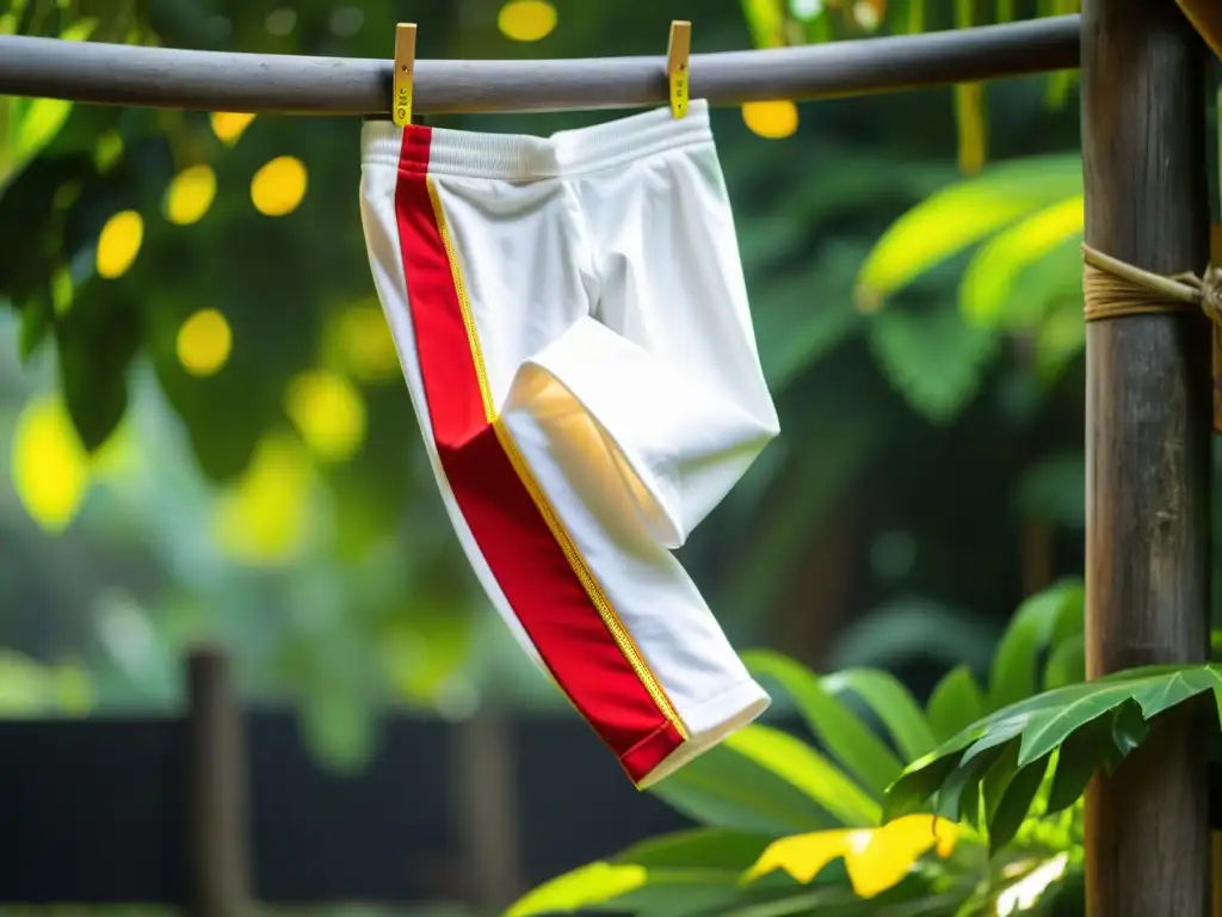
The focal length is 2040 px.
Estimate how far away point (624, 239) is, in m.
1.383
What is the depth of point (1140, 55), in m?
1.364
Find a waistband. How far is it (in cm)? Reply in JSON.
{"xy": [535, 148], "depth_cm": 137.8}
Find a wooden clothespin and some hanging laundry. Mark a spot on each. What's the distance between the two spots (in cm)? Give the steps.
Wooden clothespin: at (403, 72), depth ≈ 134.7 cm
Hanging laundry: at (580, 399), depth ≈ 128.7 cm
Gap across the image ≈ 24.7 cm
Depth gap = 134.7 − 128.7 = 6.0 cm
Total distance = √(gap across the image² + depth gap²) = √(24.7² + 6.0²) = 25.4 cm
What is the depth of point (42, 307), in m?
1.995
